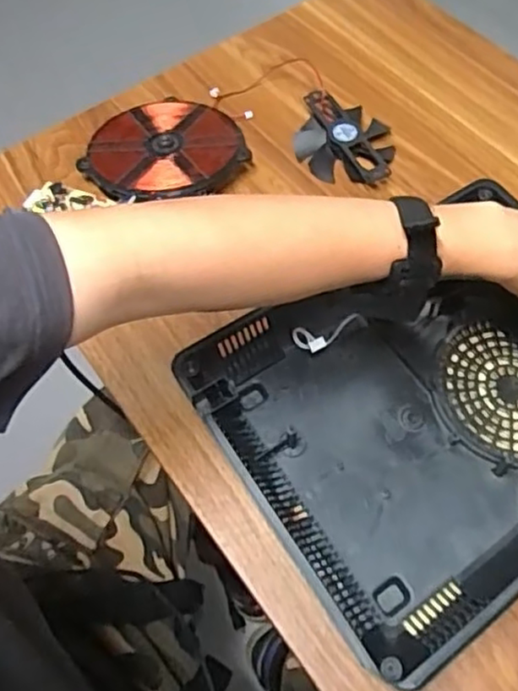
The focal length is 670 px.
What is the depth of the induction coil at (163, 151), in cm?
69.4
